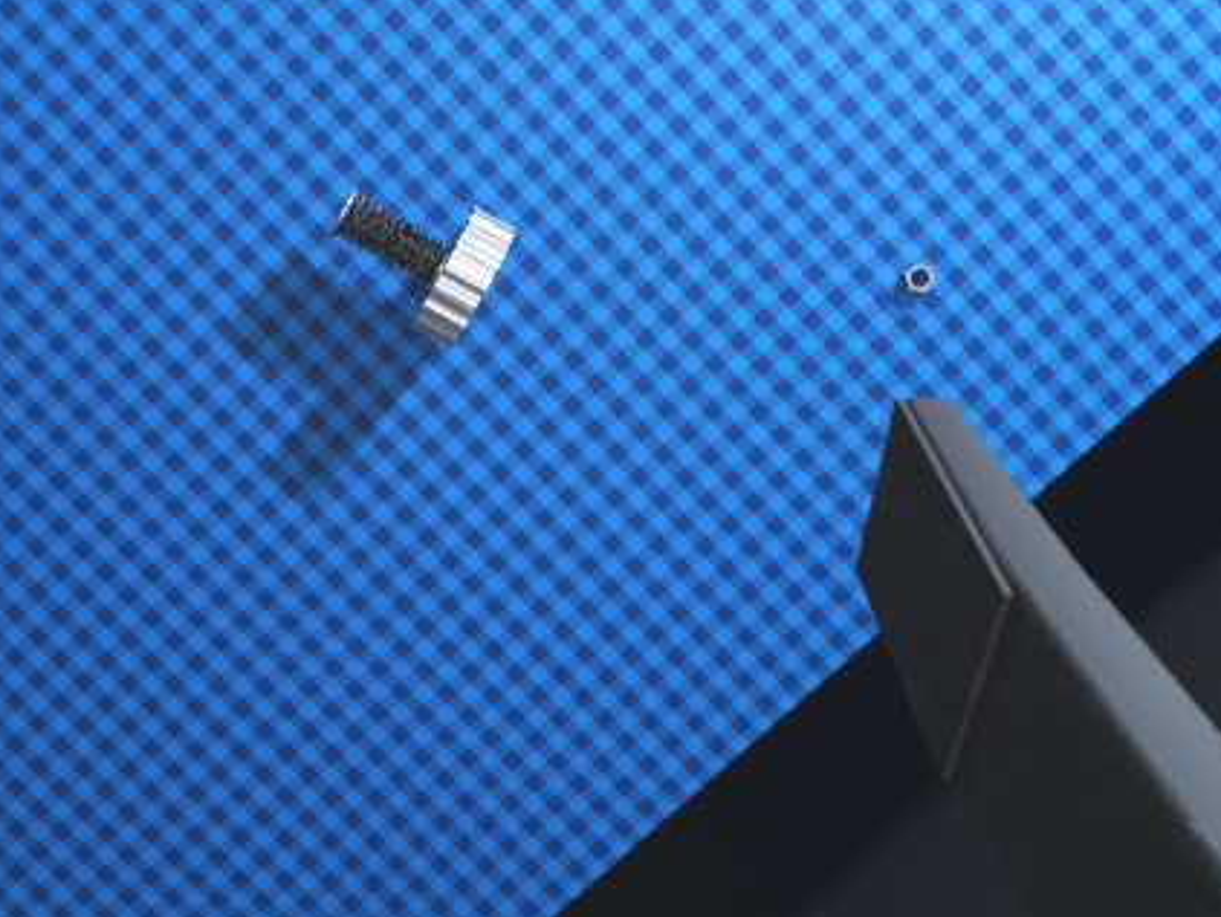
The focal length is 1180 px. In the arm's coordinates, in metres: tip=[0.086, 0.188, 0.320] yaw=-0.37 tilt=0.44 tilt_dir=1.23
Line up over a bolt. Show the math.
Bolt: pixel (426, 258)
Where the gripper would land: (429, 258)
Gap right in the image ~ -0.001 m
Gap up in the image ~ 0.000 m
Image right, in the arm's axes = (cos(yaw), sin(yaw)) = (cos(-0.37), sin(-0.37)) = (0.932, -0.362)
Image up, in the arm's axes = (-sin(yaw), cos(yaw)) = (0.362, 0.932)
Move = gap right * image right + gap up * image up = -0.001 * (0.932, -0.362) + 0.000 * (0.362, 0.932) = (-0.001, 0.000) m
Target = tip + move = (0.086, 0.188) + (-0.001, 0.000) = (0.085, 0.188) m
Distance to move = sqrt((-0.001)**2 + 0.000**2) = 0.001 m
Lined up already (within 0.02 m)? 0.001 < 0.02, so yes
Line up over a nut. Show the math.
Nut: pixel (927, 276)
Where the gripper would land: (429, 258)
Gap right in the image ~ 0.182 m
Gap up in the image ~ -0.009 m
Image right, in the arm's axes = (cos(yaw), sin(yaw)) = (cos(-0.37), sin(-0.37)) = (0.932, -0.362)
Image up, in the arm's axes = (-sin(yaw), cos(yaw)) = (0.362, 0.932)
Move = gap right * image right + gap up * image up = 0.182 * (0.932, -0.362) + (-0.009) * (0.362, 0.932) = (0.166, -0.074) m
Target = tip + move = (0.086, 0.188) + (0.166, -0.074) = (0.252, 0.114) m
Distance to move = sqrt(0.166**2 + (-0.074)**2) = 0.182 m
Lined up already (within 0.02 m)? 0.182 >= 0.02, so no
